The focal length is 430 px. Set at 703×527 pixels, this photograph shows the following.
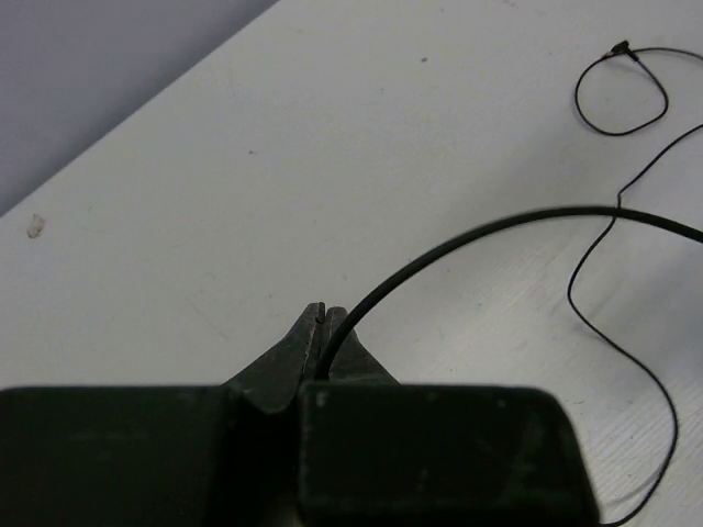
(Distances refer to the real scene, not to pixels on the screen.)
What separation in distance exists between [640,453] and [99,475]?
1.170 feet

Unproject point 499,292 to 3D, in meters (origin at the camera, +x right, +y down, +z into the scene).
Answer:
(0.127, 0.020, 0.350)

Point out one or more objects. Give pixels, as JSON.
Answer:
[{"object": "cord", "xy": [462, 239]}]

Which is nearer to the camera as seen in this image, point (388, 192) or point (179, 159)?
point (388, 192)

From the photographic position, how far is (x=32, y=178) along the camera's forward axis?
51.2cm

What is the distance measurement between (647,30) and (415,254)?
317 mm

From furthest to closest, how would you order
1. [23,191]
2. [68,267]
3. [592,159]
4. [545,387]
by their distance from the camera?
1. [23,191]
2. [68,267]
3. [592,159]
4. [545,387]

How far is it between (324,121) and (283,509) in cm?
43.5

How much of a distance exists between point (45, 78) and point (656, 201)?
1.959 ft

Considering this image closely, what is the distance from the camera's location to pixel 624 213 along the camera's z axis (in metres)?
0.35

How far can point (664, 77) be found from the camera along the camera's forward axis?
389mm

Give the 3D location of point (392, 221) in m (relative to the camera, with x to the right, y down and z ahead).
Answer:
(0.045, -0.043, 0.395)

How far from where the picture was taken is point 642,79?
39.2cm

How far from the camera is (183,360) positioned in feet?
1.28

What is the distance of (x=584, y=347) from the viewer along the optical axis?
1.053 feet

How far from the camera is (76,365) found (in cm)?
41.4

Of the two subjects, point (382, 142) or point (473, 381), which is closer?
point (473, 381)

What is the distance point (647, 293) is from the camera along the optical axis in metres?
0.33
